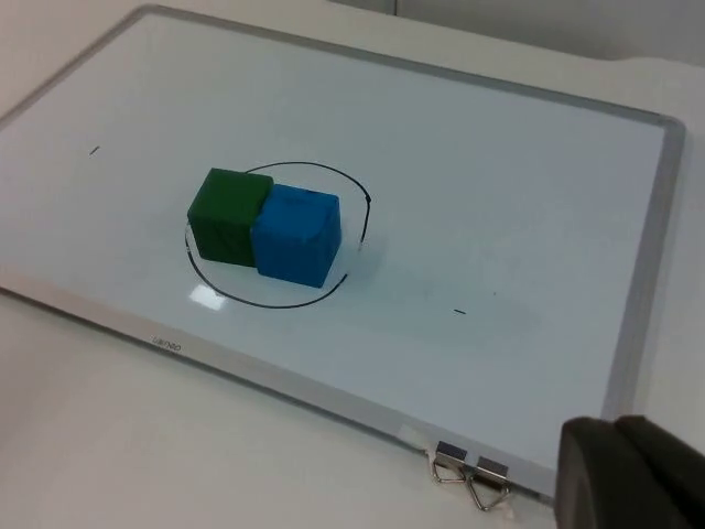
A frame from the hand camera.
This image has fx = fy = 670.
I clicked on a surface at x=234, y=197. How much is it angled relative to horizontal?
2°
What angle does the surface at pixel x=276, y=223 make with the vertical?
88°
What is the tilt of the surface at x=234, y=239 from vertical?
3°
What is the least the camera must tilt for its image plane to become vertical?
48°
